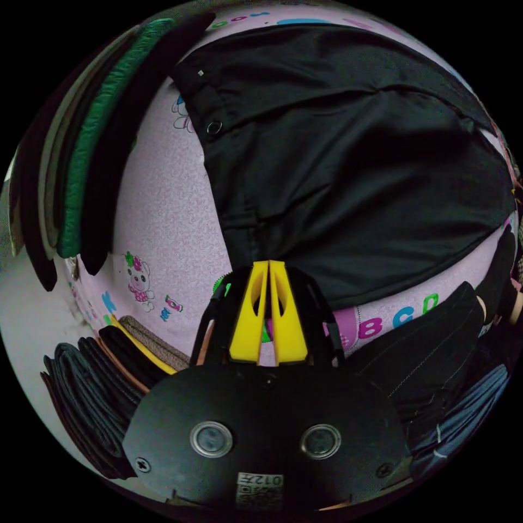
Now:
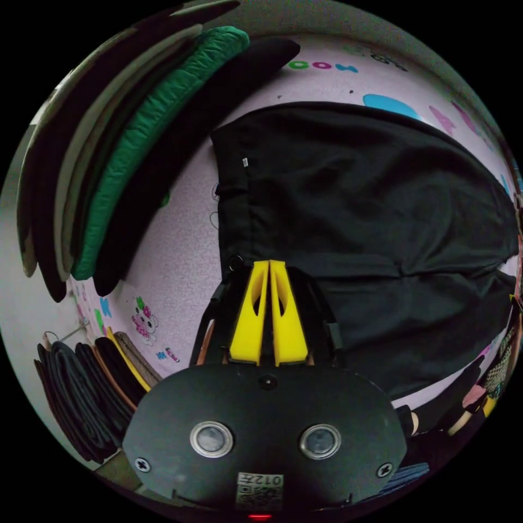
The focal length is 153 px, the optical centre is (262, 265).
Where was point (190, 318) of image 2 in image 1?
[176, 232]
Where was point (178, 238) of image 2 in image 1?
[151, 160]
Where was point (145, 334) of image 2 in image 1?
[144, 298]
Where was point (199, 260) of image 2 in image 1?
[173, 162]
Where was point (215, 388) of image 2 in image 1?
on the gripper
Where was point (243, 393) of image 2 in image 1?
on the gripper
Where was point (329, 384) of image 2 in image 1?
on the gripper
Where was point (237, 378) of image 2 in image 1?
on the gripper
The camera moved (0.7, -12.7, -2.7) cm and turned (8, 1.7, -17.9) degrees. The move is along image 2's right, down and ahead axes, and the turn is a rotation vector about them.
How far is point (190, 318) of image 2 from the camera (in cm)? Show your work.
Same point in image 1: (176, 232)
Lens distortion: too large to triangulate
Depth by eye ≈ 20.2 cm
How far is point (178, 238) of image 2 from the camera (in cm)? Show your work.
Same point in image 1: (151, 160)
Lens distortion: too large to triangulate
Depth by eye ≈ 19.1 cm
